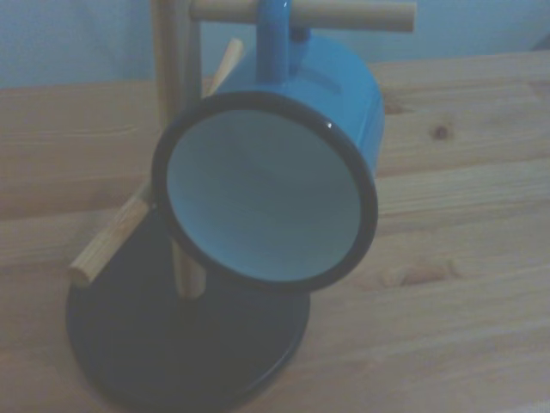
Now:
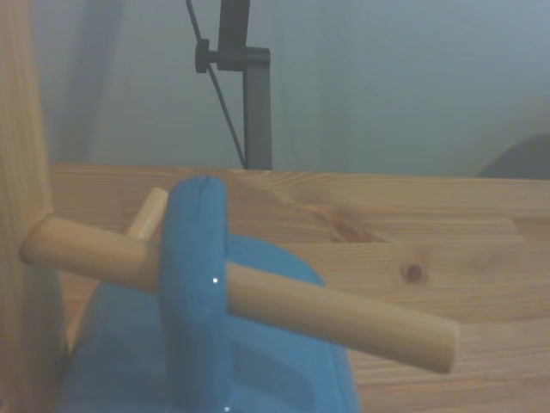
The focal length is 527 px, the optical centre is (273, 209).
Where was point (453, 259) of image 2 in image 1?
[474, 119]
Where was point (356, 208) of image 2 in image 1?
[387, 89]
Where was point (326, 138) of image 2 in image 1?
[358, 53]
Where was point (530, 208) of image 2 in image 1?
[545, 74]
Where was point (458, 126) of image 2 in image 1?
[484, 25]
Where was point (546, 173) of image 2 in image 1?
out of view
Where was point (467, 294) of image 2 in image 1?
[488, 144]
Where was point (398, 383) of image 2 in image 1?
[430, 208]
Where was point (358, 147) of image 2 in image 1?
[390, 58]
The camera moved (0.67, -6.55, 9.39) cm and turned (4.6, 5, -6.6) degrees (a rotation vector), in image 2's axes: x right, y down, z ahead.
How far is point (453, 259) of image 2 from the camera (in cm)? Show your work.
In image 1: (474, 119)
Lens distortion: small
With the camera's turn undone = (474, 119) rotated by (-4.6, -5, 6.6) degrees = (428, 184)
Parallax in y = 184 - 259 = -75 px
Pixels from centre = 184 - 209 = -25 px
Depth = (focal length * move down - pixels from centre * move ahead) / parallax = (527 * (-6.55) - (-25) * 9.39) / (-75) = (-3451.85 - (-234.75)) / (-75) = -3217.1 / (-75) = 42.9 cm
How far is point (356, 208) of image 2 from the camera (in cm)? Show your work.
In image 1: (387, 89)
Lens distortion: small
With the camera's turn undone = (387, 89) rotated by (-4.6, -5, 6.6) degrees = (349, 145)
Parallax in y = 145 - 208 = -63 px
Pixels from centre = 145 - 209 = -64 px
Depth = (focal length * move down - pixels from centre * move ahead) / parallax = (527 * (-6.55) - (-64) * 9.39) / (-63) = (-3451.85 - (-600.96)) / (-63) = -2850.89 / (-63) = 45.3 cm
